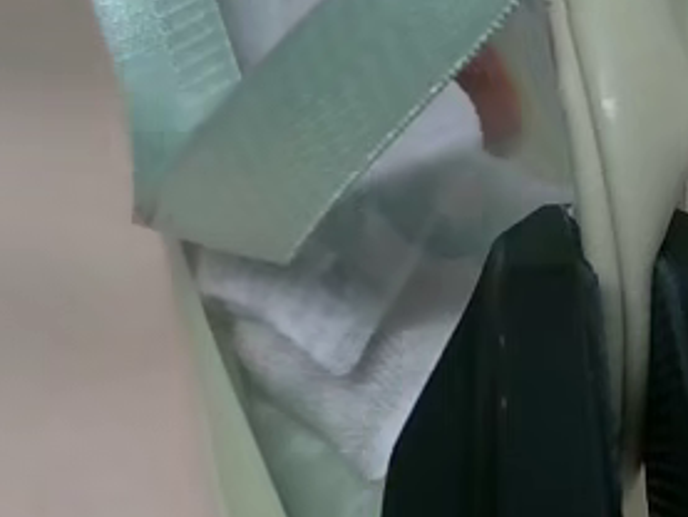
Where along the depth axis is pixel column 604, row 269, counting from the camera?
=> 7.7 centimeters
I want to know how far pixel column 448, row 403 is from the camera.
=> 7.1 centimeters
Pixel column 448, row 403 is how far from pixel column 604, row 269?
=> 1.7 centimeters
how far pixel column 651, row 232 from pixel column 413, row 110
=> 4.3 centimeters
Let me know the depth of pixel column 413, row 110.
=> 11.5 centimeters
Say whether pixel column 222, row 297 is located less than 40 centimeters from the camera that shot this.
=> yes
Please determine whether pixel column 127, row 78 is closer to the camera than pixel column 172, row 321.
=> yes
